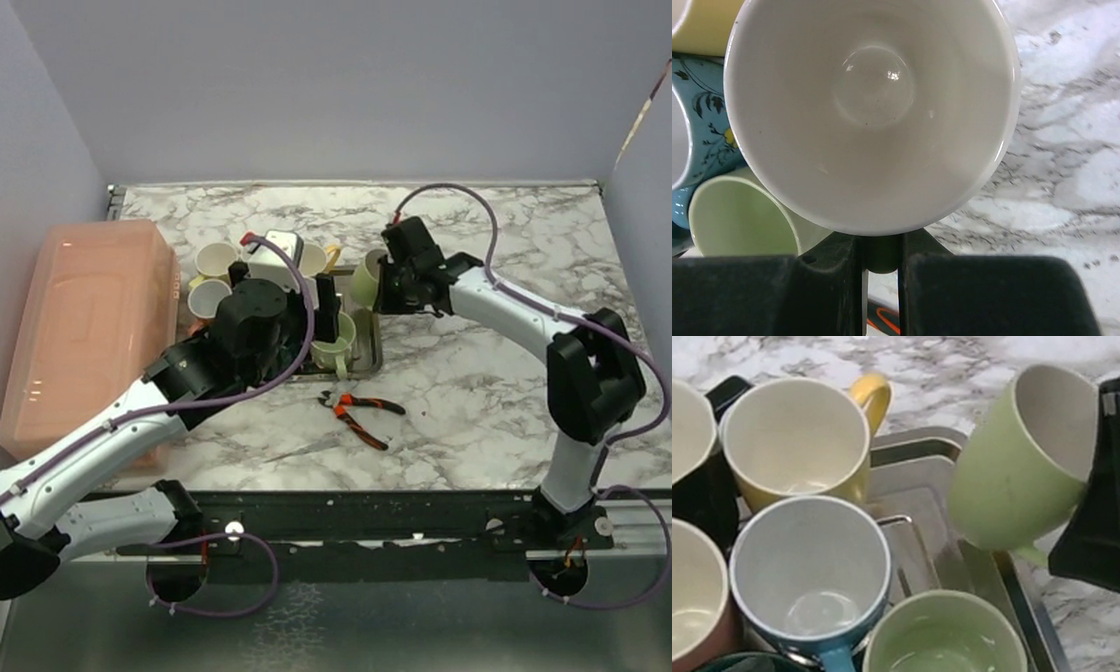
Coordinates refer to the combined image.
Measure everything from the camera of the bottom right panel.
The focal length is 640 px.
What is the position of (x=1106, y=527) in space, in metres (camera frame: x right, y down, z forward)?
(0.107, 0.011, 0.316)

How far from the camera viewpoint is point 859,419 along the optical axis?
0.389 m

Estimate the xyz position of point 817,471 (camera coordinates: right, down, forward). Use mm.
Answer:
(-45, -18, 397)

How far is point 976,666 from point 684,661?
18.3 centimetres

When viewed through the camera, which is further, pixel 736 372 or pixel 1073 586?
pixel 736 372

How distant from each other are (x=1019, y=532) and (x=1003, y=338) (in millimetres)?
254

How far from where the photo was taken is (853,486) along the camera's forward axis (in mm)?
382

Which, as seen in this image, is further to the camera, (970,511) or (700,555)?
(970,511)

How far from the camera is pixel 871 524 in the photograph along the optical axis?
0.350m

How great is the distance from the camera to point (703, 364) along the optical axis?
0.537m

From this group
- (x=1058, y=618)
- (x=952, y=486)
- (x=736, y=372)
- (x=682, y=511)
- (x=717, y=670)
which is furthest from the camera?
(x=736, y=372)

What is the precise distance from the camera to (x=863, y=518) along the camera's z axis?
0.353m

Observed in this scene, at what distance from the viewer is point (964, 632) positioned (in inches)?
15.15

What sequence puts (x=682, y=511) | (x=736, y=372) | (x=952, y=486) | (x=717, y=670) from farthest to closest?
(x=736, y=372) > (x=952, y=486) > (x=682, y=511) > (x=717, y=670)

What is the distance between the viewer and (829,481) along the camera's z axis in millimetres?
396

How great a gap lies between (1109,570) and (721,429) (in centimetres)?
22.6

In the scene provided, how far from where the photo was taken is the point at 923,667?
1.360 feet

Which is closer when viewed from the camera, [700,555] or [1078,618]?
[700,555]

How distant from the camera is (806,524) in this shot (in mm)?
364

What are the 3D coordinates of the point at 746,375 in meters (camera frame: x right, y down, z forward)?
(-0.113, -0.096, 0.532)

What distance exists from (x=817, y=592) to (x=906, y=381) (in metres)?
0.206

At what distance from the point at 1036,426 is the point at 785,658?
198 mm

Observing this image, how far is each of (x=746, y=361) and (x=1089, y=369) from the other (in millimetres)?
284
